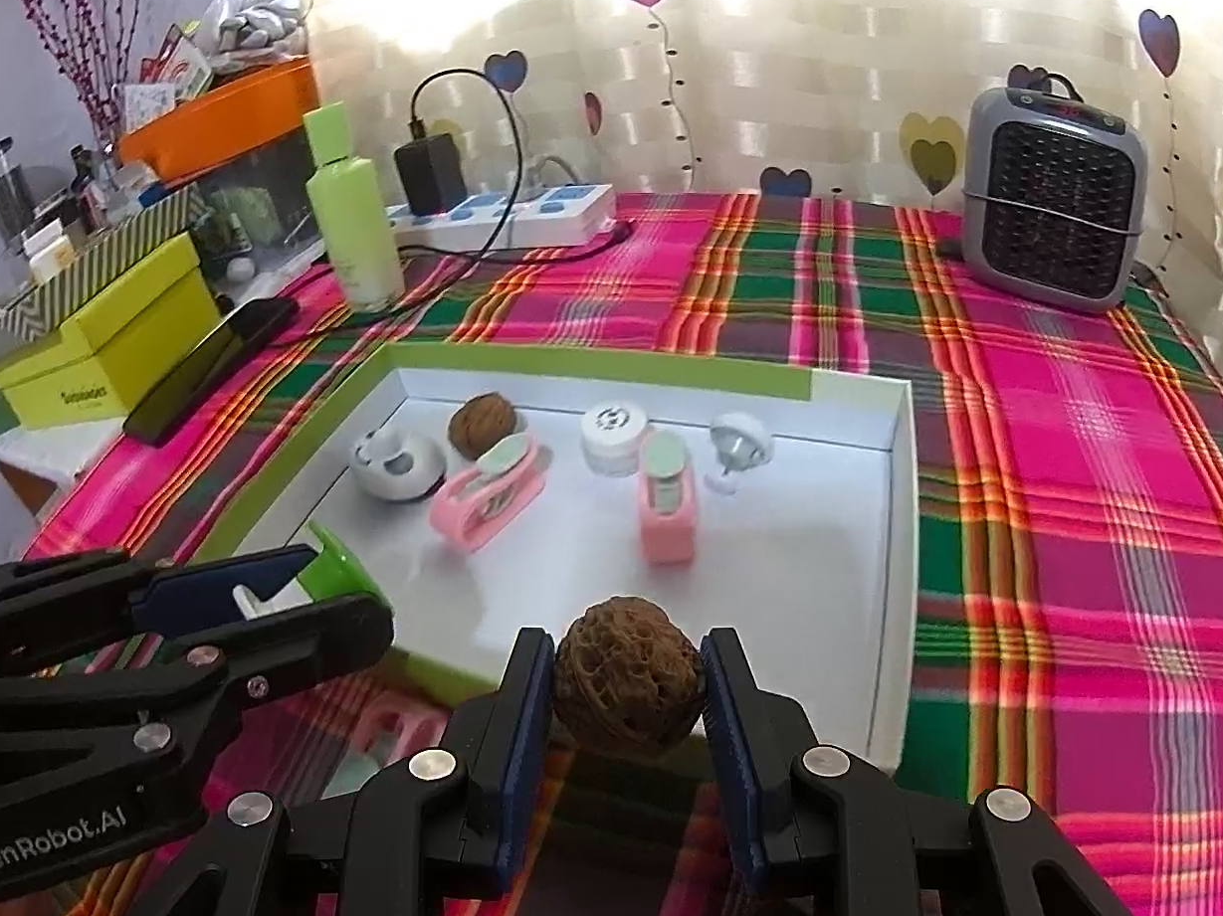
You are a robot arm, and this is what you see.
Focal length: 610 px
1. Which of the brown walnut at pixel x=628, y=689 or the green bottle at pixel x=352, y=220 could a straight wire from the camera reach using the shorter length?
the brown walnut
2. If a robot cleared objects in order of distance from the camera, farthest first, would the grey heater at pixel x=1054, y=210 be cleared before the power strip at pixel x=507, y=215?
no
3. If the camera turned toward the plaid cloth at pixel x=1074, y=523 and badly overshot, from which edge of the view would the plaid cloth at pixel x=1074, y=523 leave, right or left?
left
4. With fake shallow focus locked on the nearest part of the scene, which of the brown walnut at pixel x=628, y=689 or the power strip at pixel x=507, y=215 would look softer?
the power strip
5. In the camera image, which way does the gripper travel when it goes straight from the grey heater at pixel x=1054, y=210 over to the power strip at pixel x=507, y=215: left or right?
left
6. Which way in the image would the grey heater at pixel x=1054, y=210 need to slide to cover the green bottle at pixel x=352, y=220, right or left?
left
